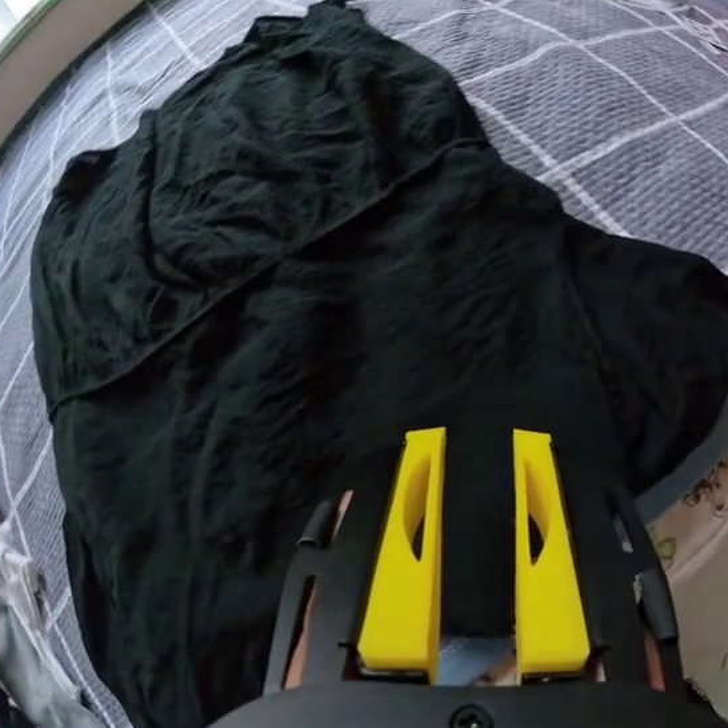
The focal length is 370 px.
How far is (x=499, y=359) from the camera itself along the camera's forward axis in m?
0.230

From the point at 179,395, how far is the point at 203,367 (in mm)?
32

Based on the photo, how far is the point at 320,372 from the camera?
0.266 meters

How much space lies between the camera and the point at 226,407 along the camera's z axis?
283mm

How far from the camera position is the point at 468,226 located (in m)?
0.260

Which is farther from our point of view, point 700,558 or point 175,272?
point 175,272

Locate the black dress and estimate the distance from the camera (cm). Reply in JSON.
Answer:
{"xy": [299, 292], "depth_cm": 28.5}

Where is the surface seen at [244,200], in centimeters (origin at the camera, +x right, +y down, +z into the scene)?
(-11.5, -15.0, 33.5)

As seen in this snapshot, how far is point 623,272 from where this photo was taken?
0.719 feet

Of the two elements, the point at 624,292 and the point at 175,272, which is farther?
the point at 175,272

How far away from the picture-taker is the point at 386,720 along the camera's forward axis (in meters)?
0.040

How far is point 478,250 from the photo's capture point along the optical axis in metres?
0.254

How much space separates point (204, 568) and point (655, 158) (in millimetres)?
516

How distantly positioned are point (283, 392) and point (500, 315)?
16.0 centimetres

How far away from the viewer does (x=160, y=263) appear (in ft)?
1.051

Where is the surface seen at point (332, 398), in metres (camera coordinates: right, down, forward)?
(-0.022, 0.022, 0.260)

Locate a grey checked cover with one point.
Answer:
(632, 92)

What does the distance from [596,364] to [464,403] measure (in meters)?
0.089

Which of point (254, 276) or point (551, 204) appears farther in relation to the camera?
point (254, 276)
